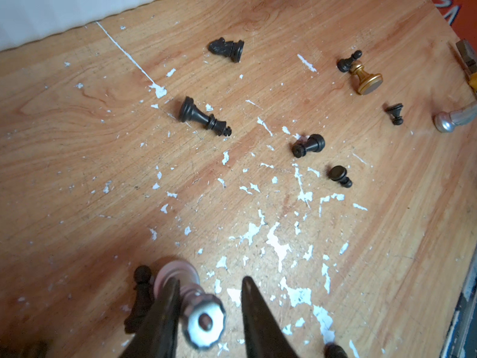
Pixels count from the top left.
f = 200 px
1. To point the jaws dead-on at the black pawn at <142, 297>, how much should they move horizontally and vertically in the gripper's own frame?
left 42 mm, then down 33 mm
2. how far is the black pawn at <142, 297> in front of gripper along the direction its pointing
approx. 16 mm
